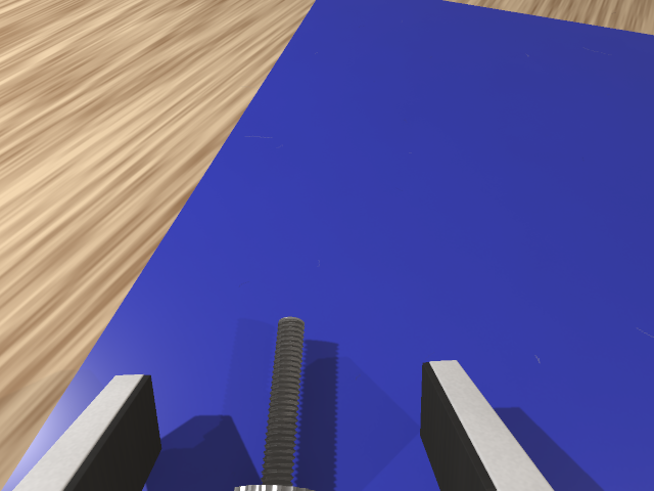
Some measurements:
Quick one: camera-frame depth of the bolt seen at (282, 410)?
10.5 centimeters
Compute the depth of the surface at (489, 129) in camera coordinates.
19.7 centimeters
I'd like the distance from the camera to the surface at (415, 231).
15.8 centimeters
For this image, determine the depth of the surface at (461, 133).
19.4 centimeters
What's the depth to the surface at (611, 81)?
22.6 centimeters
